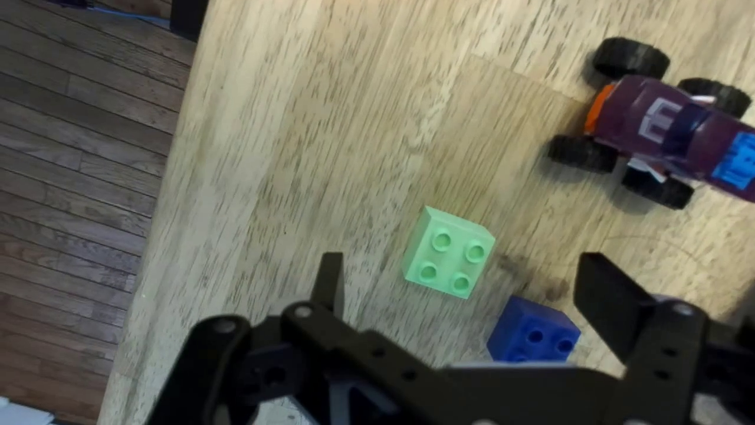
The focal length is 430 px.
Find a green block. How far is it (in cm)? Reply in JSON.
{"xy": [452, 242], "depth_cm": 18.7}
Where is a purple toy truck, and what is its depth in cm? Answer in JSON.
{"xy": [667, 126], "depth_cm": 15.6}
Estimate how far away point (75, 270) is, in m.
1.19
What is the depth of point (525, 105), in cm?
19.4
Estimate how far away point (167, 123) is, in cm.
107.5
